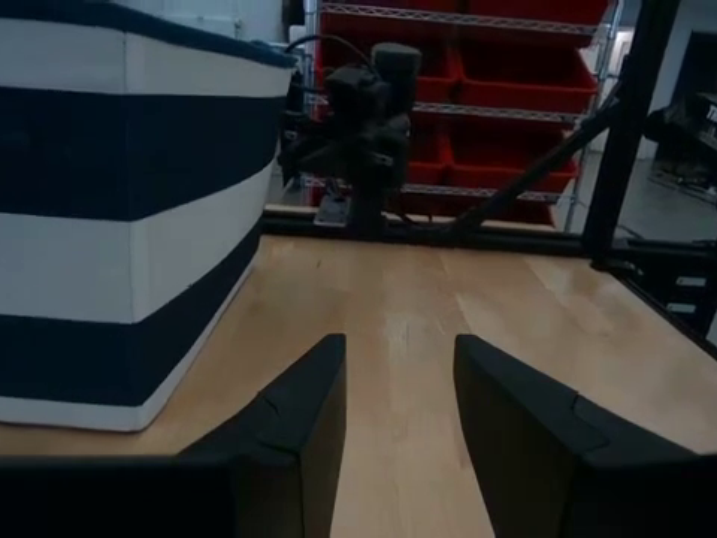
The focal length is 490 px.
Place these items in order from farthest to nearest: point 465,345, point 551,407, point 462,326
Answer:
point 462,326 > point 465,345 > point 551,407

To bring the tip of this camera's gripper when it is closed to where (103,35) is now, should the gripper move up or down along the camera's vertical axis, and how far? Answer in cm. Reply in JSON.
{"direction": "up", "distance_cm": 12.5}

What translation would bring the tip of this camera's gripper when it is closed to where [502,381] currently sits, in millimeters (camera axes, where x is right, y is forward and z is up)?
(13, -29, 2)

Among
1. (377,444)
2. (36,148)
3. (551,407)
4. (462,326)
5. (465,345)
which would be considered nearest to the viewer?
(551,407)

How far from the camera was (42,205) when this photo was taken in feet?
0.82

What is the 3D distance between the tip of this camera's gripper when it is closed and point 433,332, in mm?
383

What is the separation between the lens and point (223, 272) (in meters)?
0.43

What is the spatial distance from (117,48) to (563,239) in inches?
28.23

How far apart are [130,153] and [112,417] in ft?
0.58

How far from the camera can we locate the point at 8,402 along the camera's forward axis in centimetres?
30.9

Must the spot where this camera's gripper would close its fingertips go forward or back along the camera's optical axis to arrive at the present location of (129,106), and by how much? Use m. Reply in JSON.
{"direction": "forward", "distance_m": 0.123}

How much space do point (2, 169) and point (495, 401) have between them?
26.7 centimetres

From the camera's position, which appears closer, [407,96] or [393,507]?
[393,507]

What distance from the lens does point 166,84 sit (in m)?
0.25

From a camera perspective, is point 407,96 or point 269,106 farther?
point 407,96

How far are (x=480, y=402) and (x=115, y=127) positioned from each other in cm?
22.1

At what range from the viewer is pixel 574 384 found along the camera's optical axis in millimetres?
412

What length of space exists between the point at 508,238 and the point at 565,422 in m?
0.73

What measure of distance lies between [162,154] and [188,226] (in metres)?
0.07

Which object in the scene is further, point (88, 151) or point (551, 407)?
point (88, 151)

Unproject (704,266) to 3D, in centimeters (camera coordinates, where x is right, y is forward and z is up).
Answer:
(55.1, 75.9, 0.3)

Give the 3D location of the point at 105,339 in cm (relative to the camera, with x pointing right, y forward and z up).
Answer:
(-15.0, 28.6, -4.2)

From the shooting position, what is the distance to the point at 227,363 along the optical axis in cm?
40.8

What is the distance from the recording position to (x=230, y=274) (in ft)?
1.50

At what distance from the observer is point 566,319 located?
538mm

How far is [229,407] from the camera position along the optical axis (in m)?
0.35

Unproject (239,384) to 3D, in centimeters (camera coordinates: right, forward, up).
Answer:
(-9.4, 38.1, -9.2)
